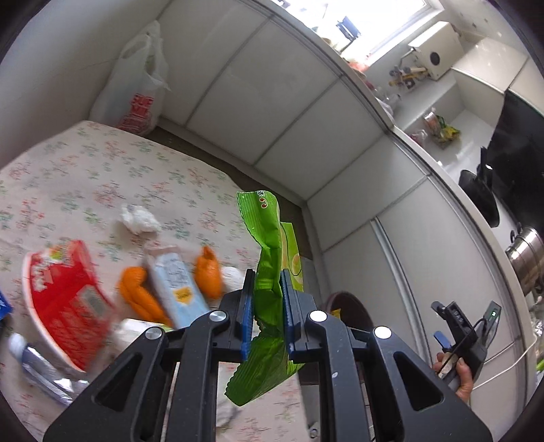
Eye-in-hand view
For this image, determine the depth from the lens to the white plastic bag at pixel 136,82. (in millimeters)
482 mm
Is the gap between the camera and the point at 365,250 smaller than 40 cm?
No
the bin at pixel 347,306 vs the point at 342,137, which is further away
The point at 342,137
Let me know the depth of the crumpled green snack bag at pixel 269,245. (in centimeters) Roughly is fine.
11 cm
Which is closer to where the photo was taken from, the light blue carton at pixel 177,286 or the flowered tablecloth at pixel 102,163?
The light blue carton
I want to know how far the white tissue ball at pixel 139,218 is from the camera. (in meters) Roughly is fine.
0.26 m
